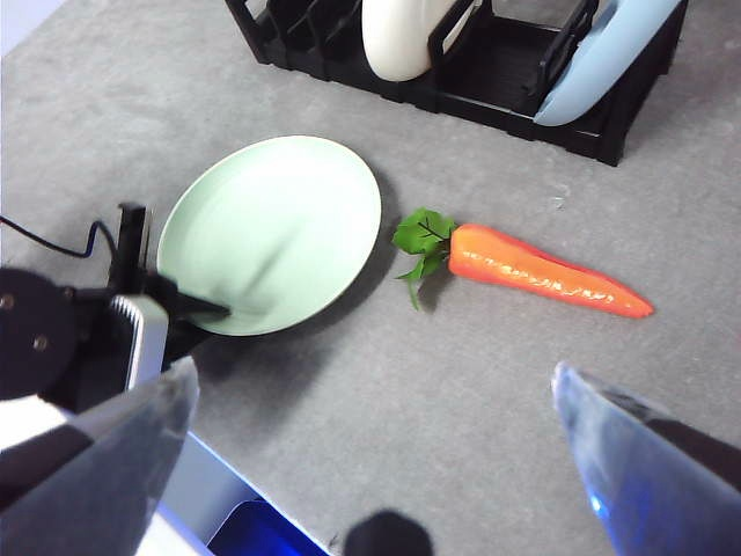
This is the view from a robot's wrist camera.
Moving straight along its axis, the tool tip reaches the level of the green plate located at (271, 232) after 33.5 cm.
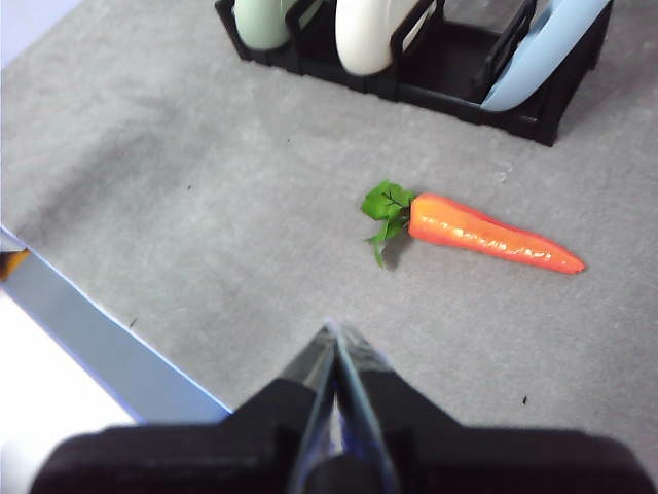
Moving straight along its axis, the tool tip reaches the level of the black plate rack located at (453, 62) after 42.4 cm.
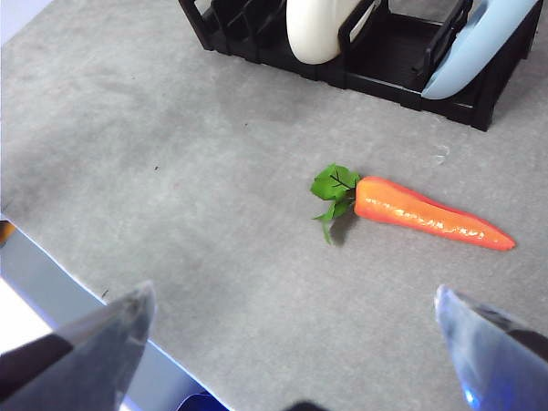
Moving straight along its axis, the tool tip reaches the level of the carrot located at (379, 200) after 23.5 cm.
